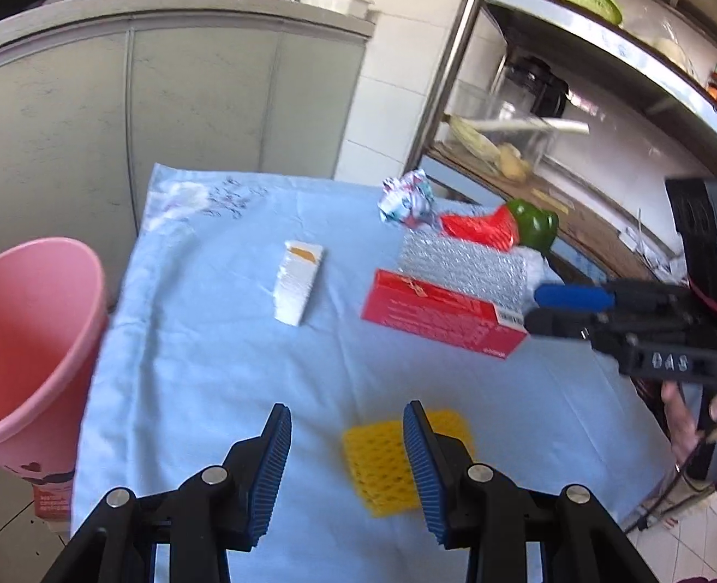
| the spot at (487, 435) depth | 20.9cm |
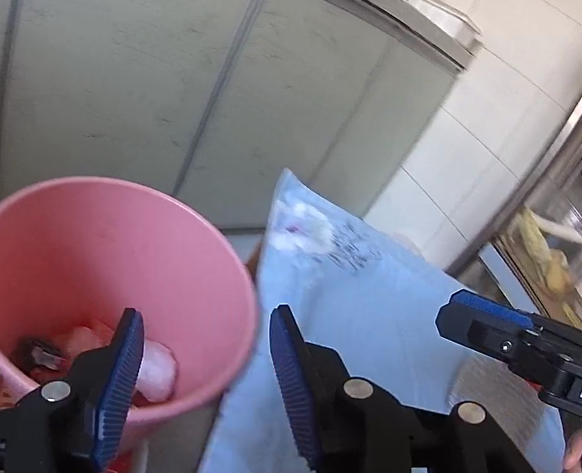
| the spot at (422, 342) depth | 40.1cm |
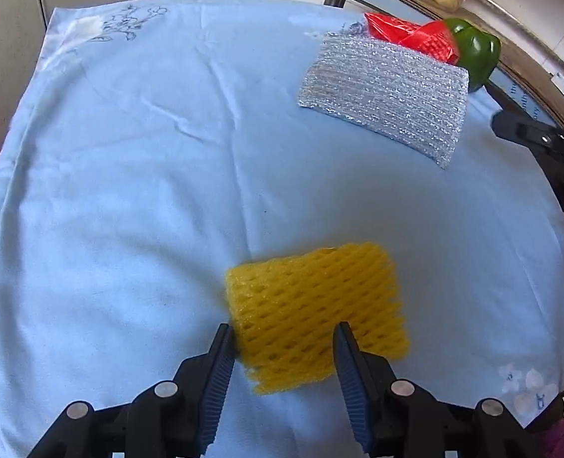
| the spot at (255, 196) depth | 16.3cm |
